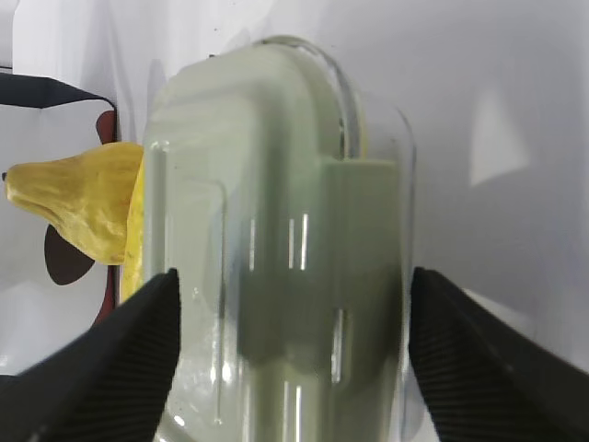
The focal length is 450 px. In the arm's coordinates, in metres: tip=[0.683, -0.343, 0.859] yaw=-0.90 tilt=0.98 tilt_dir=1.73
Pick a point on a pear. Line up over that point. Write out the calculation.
Pear: at (80, 192)
Spot straight below the gripper: (292, 299)
Gap right in the picture ≈ -0.169 m
Gap up in the picture ≈ 0.031 m
Picture right, in the arm's axes = (cos(yaw), sin(yaw)) = (cos(-0.90), sin(-0.90)) = (0.622, -0.783)
Picture up, in the arm's axes = (-sin(yaw), cos(yaw)) = (0.783, 0.622)
Move = gap right × picture right + gap up × picture up = -0.169 × (0.622, -0.783) + 0.031 × (0.783, 0.622) = (-0.081, 0.152) m
New position = tip + move = (0.683, -0.343) + (-0.081, 0.152) = (0.602, -0.191) m
Distance to move = √((-0.081)² + 0.152²) = 0.172 m
Lined up before moving (within 0.02 m)? 0.172 ≥ 0.02, so no
